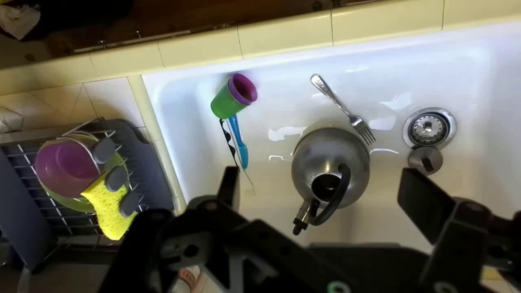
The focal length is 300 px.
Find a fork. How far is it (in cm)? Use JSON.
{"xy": [336, 99], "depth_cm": 69.2}
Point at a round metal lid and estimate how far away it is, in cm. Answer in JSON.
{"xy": [425, 160], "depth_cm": 68.8}
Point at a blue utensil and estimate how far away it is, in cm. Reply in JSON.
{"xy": [239, 143], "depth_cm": 80.6}
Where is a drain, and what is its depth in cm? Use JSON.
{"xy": [428, 128], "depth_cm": 67.5}
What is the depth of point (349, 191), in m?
0.652
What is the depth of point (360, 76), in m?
0.659
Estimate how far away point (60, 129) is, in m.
0.686
